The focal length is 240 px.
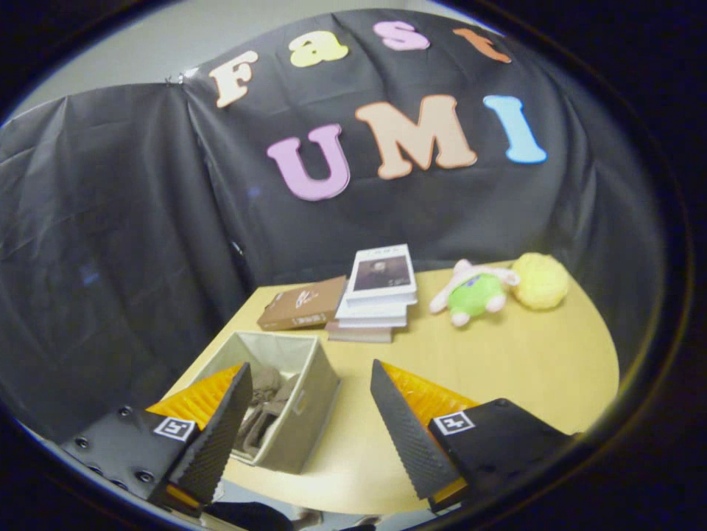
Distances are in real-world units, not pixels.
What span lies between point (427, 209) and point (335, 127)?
47.3 cm

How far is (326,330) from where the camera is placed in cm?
57.4

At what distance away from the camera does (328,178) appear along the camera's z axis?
85.9 cm

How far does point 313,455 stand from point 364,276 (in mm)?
497

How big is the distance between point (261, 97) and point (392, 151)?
1.949 feet

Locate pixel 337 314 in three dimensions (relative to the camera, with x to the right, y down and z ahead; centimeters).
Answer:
(-3.5, 13.3, 56.2)

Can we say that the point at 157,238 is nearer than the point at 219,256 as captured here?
Yes

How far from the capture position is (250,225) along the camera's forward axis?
100.2 cm

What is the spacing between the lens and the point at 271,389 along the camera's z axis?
15.77 inches

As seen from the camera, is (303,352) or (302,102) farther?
(302,102)

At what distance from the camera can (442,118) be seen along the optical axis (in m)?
0.630

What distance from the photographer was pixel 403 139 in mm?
713

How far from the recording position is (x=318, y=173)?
85.6cm

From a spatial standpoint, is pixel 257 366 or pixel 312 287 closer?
pixel 257 366

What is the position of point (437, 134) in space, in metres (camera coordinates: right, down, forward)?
(0.306, -0.502, 0.670)

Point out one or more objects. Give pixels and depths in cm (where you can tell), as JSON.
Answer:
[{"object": "brownish shoe", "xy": [267, 402]}, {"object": "beige fabric storage box", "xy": [308, 413], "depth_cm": 29.0}, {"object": "yellow table", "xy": [499, 369], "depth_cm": 38.0}, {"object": "yellow fluffy ball", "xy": [541, 280]}, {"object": "brown book", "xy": [302, 304], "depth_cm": 65.6}]

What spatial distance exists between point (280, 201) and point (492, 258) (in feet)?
2.930

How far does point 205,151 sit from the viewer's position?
32.88 inches
